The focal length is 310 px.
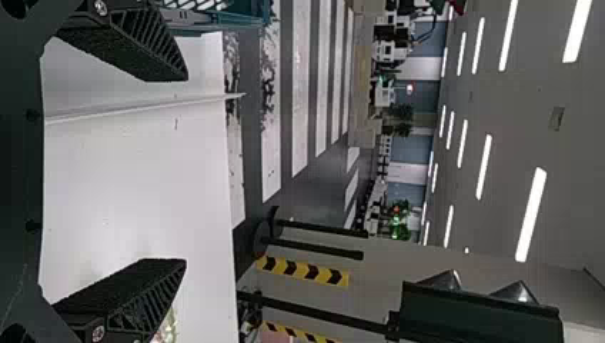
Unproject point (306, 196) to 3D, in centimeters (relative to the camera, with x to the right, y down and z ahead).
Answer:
(4.4, 34.0, 399.0)

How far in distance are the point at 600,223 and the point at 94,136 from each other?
11.266 ft

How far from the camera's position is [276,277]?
105.80 inches

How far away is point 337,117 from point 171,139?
4967 millimetres

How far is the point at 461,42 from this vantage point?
31.512 ft

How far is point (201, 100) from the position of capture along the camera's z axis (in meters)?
0.478

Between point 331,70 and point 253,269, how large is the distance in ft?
10.233

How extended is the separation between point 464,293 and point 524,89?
158.86 inches

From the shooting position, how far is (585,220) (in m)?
2.665

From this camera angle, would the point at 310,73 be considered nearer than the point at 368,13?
Yes

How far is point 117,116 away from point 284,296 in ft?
8.487

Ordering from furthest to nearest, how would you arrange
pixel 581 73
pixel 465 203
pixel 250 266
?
pixel 465 203
pixel 581 73
pixel 250 266

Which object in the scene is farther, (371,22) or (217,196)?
(371,22)

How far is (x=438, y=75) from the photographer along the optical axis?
43.438ft

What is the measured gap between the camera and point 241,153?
2.239 metres

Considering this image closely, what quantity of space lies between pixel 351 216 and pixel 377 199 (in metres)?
2.701

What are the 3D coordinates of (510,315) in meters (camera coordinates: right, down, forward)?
(1.006, 0.704, 1.486)

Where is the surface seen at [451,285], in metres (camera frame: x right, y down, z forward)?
(0.824, 0.637, 1.701)

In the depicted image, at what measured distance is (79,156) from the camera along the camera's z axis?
1.083ft

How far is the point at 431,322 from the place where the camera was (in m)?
1.572

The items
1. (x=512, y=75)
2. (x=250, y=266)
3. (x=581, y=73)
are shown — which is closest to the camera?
(x=250, y=266)

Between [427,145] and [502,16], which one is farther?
[427,145]

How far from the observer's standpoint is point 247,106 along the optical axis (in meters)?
2.244
